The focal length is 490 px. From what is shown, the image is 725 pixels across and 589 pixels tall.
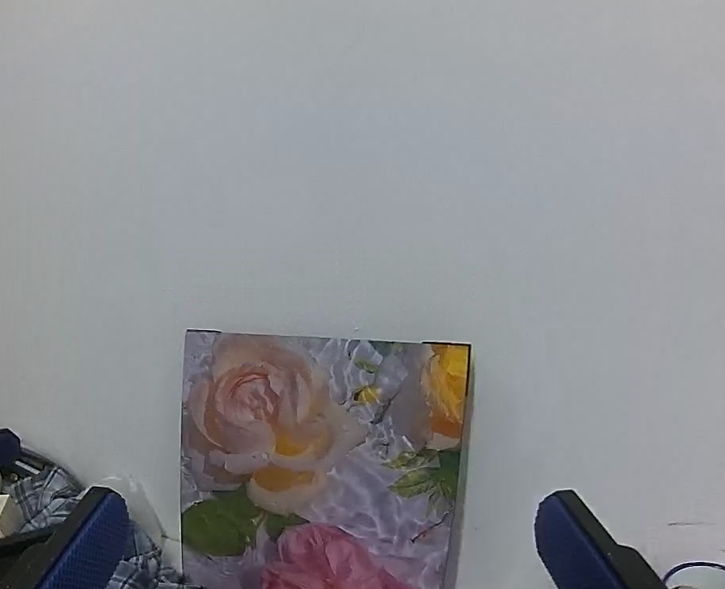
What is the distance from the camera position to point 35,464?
1.831 ft

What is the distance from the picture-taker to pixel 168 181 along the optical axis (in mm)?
499

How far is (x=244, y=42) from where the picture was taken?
457 mm

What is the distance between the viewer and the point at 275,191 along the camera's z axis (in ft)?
1.527

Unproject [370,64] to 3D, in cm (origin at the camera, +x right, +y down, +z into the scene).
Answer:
(1.0, -21.8, 42.6)

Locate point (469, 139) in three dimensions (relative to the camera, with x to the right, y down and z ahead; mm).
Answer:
(95, -138, 411)

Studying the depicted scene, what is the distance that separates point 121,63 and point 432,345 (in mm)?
495

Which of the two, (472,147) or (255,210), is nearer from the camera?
(472,147)

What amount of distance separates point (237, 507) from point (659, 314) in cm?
45.1

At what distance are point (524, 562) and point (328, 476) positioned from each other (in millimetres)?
231

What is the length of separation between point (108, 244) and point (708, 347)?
657mm

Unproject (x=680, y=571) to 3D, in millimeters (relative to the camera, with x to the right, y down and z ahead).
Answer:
(311, 248, 334)

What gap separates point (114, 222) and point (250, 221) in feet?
0.625

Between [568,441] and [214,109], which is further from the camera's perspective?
[214,109]

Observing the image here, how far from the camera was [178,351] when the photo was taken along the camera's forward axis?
0.515 meters

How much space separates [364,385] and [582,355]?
199 mm

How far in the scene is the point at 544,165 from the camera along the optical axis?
0.395 m

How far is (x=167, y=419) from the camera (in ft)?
1.746

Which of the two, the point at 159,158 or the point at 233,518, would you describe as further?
the point at 159,158

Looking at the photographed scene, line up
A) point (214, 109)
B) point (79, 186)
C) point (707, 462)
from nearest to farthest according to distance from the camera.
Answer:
point (707, 462) → point (214, 109) → point (79, 186)

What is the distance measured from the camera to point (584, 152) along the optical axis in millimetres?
384

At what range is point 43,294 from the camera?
0.579m

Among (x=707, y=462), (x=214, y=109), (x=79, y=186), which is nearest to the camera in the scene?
(x=707, y=462)
